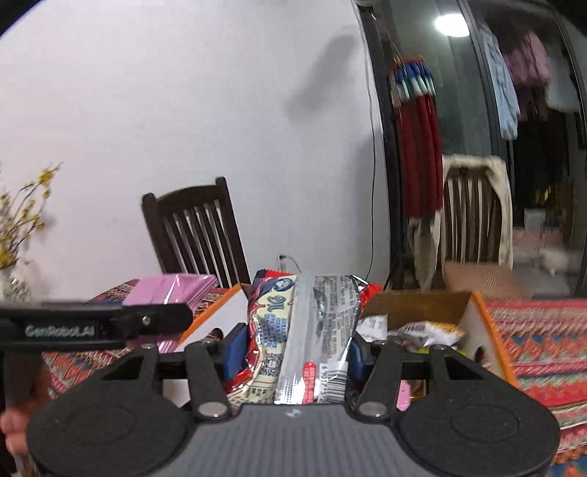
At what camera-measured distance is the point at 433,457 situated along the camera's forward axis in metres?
0.037

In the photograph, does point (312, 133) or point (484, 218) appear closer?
point (484, 218)

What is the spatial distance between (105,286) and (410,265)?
56.46 inches

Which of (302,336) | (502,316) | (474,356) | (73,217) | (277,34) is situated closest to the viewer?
(302,336)

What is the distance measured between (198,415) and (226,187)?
3.493ft

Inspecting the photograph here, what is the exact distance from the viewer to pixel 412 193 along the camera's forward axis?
3.690ft

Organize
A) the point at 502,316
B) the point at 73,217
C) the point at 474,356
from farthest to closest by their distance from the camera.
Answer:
1. the point at 73,217
2. the point at 502,316
3. the point at 474,356

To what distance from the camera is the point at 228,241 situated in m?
1.054

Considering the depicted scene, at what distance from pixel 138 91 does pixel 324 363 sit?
3.060 ft

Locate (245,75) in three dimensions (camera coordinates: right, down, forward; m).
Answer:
(-0.249, -0.957, 1.121)

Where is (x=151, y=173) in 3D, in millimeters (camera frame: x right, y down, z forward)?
(-446, -288, 735)

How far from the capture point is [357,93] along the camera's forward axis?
4.480 feet

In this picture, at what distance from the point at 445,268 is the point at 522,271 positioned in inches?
58.81

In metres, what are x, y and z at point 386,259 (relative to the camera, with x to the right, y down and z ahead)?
(0.591, -0.035, 1.696)

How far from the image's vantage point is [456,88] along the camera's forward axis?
1198 millimetres

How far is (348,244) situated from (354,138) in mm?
675

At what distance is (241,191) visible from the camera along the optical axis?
118.2 cm

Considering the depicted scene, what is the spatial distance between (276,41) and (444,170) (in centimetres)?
135.1

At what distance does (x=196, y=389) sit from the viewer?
0.063 metres

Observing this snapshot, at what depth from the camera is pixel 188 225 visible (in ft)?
2.825

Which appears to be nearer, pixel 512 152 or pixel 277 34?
pixel 277 34

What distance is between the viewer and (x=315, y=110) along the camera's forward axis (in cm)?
148.3

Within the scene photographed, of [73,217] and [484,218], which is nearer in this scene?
[73,217]
